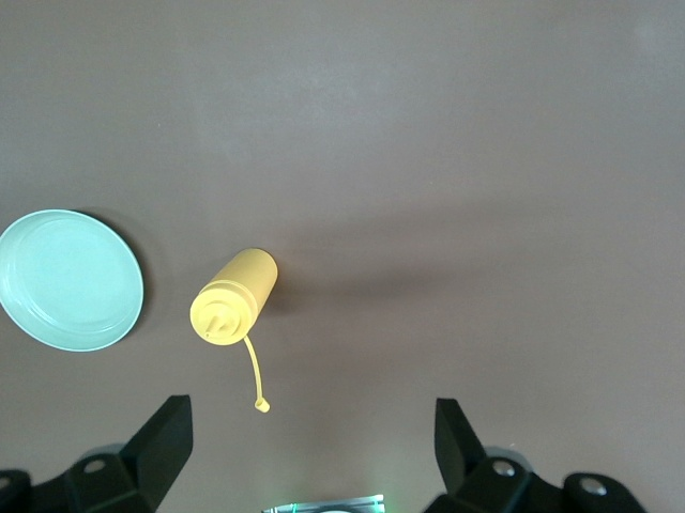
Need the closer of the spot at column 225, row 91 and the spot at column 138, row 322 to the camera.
the spot at column 225, row 91
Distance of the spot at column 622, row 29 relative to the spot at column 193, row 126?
about 536 millimetres
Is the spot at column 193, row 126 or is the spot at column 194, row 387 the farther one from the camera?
the spot at column 194, row 387
